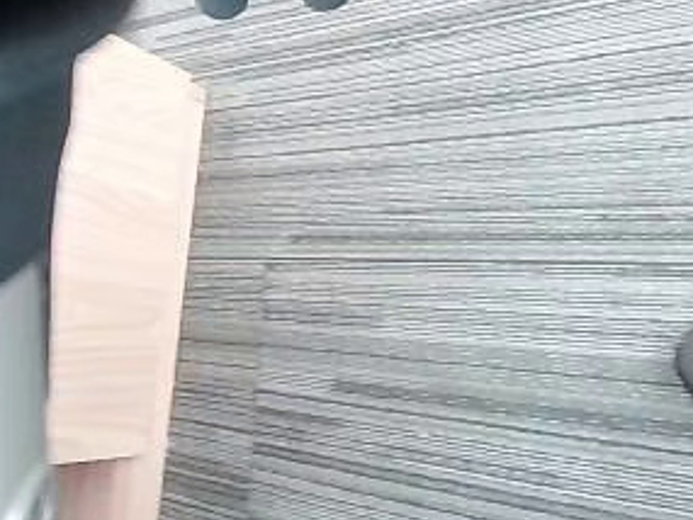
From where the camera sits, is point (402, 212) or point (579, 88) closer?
point (579, 88)

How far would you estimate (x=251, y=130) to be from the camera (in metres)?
0.84

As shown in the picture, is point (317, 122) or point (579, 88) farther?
point (317, 122)

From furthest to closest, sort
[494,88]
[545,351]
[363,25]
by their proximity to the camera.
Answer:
[363,25] > [494,88] > [545,351]

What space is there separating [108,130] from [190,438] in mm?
334

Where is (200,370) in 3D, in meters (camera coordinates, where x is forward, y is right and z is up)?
(0.815, -0.155, -0.119)

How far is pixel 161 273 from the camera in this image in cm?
80.9

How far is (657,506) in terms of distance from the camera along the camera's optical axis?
605 mm

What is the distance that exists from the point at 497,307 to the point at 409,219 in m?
0.11

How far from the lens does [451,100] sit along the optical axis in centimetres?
73.0

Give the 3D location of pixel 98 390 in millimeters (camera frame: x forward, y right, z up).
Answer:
(734, -242, -130)

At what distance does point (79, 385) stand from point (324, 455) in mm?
239

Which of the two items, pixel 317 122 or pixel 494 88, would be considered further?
pixel 317 122

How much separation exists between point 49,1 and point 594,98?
2.164 ft

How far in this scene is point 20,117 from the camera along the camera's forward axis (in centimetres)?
6.3

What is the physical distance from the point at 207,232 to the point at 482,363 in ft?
1.08

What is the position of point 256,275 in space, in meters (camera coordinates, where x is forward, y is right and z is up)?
(0.800, -0.093, -0.017)

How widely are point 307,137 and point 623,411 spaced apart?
0.38 meters

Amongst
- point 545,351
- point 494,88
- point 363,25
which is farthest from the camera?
point 363,25

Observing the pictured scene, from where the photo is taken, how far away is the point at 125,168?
2.481ft

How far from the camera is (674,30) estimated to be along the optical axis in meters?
0.65

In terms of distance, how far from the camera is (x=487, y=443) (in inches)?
26.16

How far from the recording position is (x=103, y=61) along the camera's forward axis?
2.368ft
